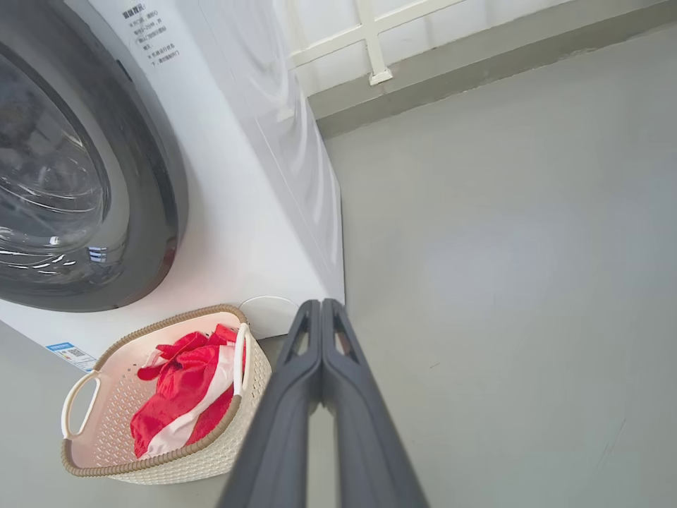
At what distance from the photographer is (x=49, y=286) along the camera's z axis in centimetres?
42.1

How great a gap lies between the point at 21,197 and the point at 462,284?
0.614 metres

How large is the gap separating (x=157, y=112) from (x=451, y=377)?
43.6cm

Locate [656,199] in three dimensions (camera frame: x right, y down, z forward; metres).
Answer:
(0.470, -0.081, 0.524)

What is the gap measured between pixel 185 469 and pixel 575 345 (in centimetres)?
46.4

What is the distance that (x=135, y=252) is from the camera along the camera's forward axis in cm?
37.7

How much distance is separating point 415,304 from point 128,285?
400 millimetres

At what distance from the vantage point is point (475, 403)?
0.404m

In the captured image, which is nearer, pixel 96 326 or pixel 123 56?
pixel 123 56

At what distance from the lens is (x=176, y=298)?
48.5cm

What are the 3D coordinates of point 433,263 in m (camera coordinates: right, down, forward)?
(0.157, 0.017, 0.579)

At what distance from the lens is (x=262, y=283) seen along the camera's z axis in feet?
1.531

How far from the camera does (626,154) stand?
1.993 ft

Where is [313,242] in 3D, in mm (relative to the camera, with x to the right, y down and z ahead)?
(-33, -15, 464)

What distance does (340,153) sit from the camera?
0.954m

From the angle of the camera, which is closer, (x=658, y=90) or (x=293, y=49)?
(x=658, y=90)

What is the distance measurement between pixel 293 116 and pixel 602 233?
48.1 centimetres

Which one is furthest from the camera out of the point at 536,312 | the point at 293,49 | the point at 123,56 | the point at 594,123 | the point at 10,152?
the point at 293,49

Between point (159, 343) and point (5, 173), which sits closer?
point (5, 173)

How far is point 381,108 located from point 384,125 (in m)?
0.055

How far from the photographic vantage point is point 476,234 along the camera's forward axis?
594 mm

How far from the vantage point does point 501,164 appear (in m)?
0.701

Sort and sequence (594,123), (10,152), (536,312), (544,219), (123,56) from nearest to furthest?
(123,56) < (10,152) < (536,312) < (544,219) < (594,123)
